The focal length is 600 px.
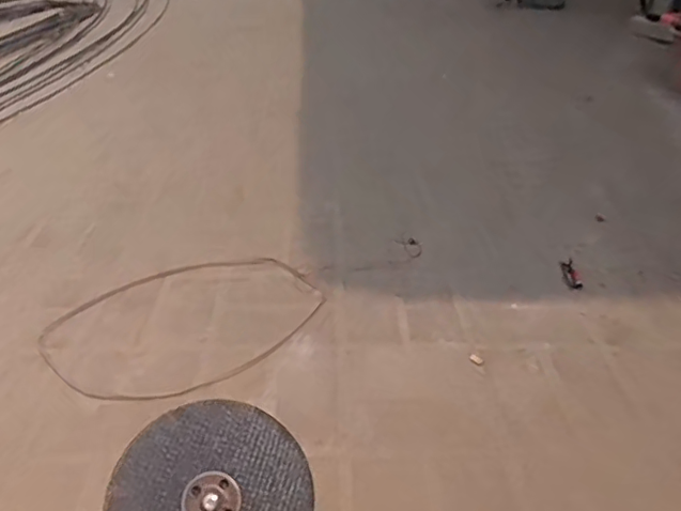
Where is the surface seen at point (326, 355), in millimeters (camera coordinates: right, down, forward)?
(-22, 160, 947)

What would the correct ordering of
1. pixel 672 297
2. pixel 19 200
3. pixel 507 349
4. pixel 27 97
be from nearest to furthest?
pixel 507 349
pixel 672 297
pixel 19 200
pixel 27 97

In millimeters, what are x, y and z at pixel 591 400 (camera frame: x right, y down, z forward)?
(367, 212, 861)

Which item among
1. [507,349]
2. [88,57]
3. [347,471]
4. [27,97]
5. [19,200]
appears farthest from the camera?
[88,57]

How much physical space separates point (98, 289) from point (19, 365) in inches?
8.55

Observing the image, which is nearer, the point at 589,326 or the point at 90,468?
the point at 90,468

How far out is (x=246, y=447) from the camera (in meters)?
0.307

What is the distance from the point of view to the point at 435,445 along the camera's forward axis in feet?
2.644

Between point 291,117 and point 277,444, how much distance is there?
181.1 centimetres

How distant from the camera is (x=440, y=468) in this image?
78.0 centimetres

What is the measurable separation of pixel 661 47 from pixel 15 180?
7.083 feet

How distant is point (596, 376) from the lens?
0.901 m

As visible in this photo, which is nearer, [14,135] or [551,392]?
[551,392]

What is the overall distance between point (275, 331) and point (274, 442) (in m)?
0.687

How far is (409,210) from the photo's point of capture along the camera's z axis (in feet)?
5.648

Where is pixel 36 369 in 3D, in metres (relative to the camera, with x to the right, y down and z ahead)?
(-0.479, 0.180, 0.939)

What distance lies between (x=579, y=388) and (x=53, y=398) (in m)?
0.787

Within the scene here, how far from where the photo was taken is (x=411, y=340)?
1.008 meters

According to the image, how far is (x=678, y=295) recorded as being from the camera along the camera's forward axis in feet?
3.531

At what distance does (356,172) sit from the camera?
5.798ft

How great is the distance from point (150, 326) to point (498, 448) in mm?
614

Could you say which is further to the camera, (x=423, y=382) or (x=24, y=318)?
(x=24, y=318)

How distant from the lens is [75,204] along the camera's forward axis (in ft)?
4.545
